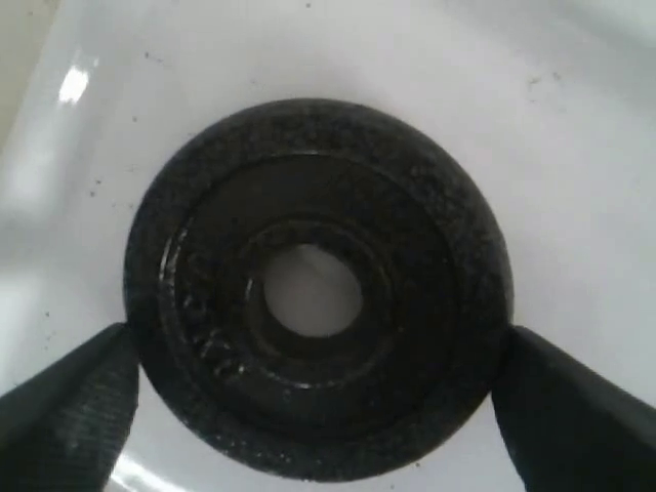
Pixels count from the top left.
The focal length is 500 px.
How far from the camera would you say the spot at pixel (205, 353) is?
It's roughly 0.112 meters from the lens.
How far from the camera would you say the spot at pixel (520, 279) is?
It's roughly 0.120 meters from the lens.
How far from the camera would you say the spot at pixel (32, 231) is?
It's roughly 0.137 meters from the lens.
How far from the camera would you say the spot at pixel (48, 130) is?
It's roughly 0.130 meters from the lens.
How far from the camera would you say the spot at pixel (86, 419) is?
It's roughly 0.092 meters from the lens.
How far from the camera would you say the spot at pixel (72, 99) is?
It's roughly 0.128 meters from the lens.
